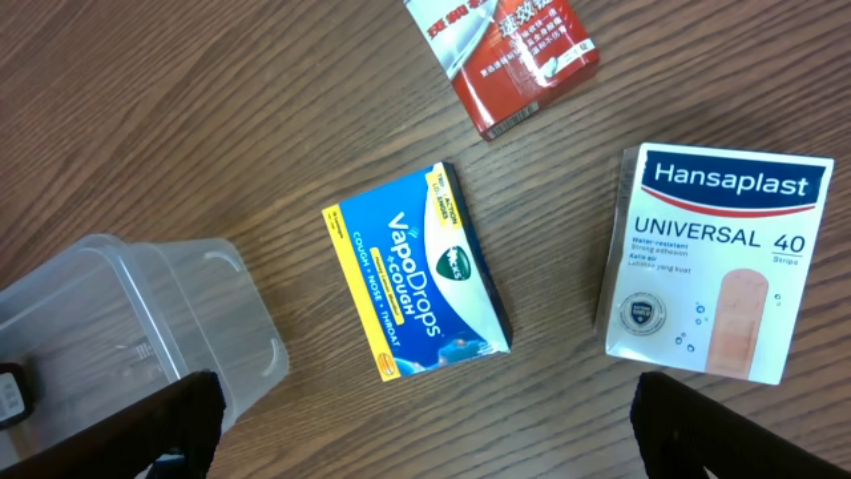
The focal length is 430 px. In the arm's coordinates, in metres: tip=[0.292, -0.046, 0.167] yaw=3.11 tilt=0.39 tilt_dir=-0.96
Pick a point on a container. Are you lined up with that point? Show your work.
Container: pixel (140, 313)
Where the gripper would land: (489, 264)
Offset right in the picture ≈ -0.165 m
Offset up in the picture ≈ -0.019 m
Picture right, in the arm's axes = (cos(yaw), sin(yaw)) = (cos(3.11), sin(3.11)) = (-1.000, 0.032)
Picture up, in the arm's axes = (-sin(yaw), cos(yaw)) = (-0.032, -1.000)
Move = offset right × picture right + offset up × picture up = -0.165 × (-1.000, 0.032) + (-0.019) × (-0.032, -1.000) = (0.166, 0.014) m
Goal = tip + move = (0.292, -0.046) + (0.166, 0.014) = (0.458, -0.032) m
Distance to move = √(0.166² + 0.014²) = 0.167 m
Lined up (within 0.02 m)? 0.167 ≥ 0.02, so no
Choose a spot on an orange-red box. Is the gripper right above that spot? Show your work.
Orange-red box: pixel (512, 45)
Where the gripper would land: (489, 264)
Offset right in the picture ≈ 0.010 m
Offset up in the picture ≈ 0.117 m
Picture right, in the arm's axes = (cos(yaw), sin(yaw)) = (cos(3.11), sin(3.11)) = (-1.000, 0.032)
Picture up, in the arm's axes = (-sin(yaw), cos(yaw)) = (-0.032, -1.000)
Move = offset right × picture right + offset up × picture up = 0.010 × (-1.000, 0.032) + 0.117 × (-0.032, -1.000) = (-0.014, -0.117) m
Goal = tip + move = (0.292, -0.046) + (-0.014, -0.117) = (0.278, -0.163) m
Distance to move = √((-0.014)² + (-0.117)²) = 0.118 m
Lined up (within 0.02 m)? 0.118 ≥ 0.02, so no
